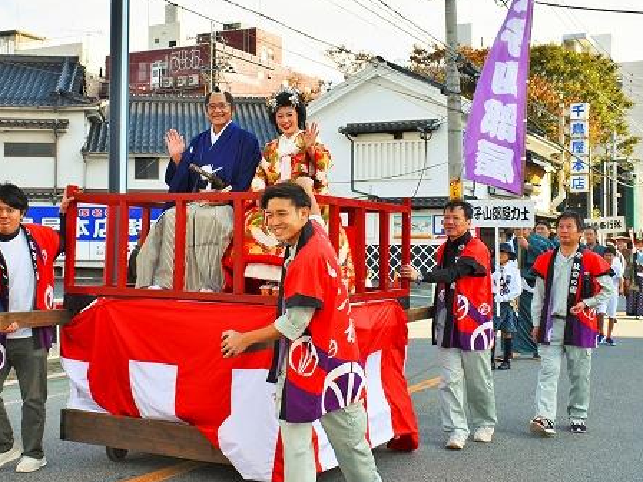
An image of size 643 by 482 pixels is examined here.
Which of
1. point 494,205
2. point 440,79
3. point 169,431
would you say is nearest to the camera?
point 169,431

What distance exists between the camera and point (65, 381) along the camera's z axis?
10366 mm

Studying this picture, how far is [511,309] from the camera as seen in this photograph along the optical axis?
1186 cm

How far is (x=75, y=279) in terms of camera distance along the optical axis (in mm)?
6245

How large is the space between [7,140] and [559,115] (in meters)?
21.1

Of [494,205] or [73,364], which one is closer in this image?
[73,364]

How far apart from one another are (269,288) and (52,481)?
188 cm

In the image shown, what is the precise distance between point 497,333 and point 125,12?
26.7 feet

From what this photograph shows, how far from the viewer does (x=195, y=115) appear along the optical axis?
110 feet

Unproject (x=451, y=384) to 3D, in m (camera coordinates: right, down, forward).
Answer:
(1.04, 1.14, 6.81)

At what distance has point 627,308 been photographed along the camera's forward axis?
838 inches

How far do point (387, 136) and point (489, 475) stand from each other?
2582 centimetres

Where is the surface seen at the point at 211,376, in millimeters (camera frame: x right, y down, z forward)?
(-686, 847, 5326)

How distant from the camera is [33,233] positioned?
5.92m

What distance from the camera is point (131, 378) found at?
18.7 feet

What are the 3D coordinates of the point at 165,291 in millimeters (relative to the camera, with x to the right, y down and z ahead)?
(-1037, 334, 5701)

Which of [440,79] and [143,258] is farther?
[440,79]

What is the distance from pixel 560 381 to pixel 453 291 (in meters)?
4.24

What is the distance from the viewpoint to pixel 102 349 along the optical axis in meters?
5.87

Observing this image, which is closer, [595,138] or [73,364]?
[73,364]

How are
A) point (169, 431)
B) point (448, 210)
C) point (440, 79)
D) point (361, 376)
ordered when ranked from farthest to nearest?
point (440, 79) → point (448, 210) → point (169, 431) → point (361, 376)

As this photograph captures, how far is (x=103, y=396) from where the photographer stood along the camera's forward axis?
587 cm

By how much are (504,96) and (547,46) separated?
2330cm
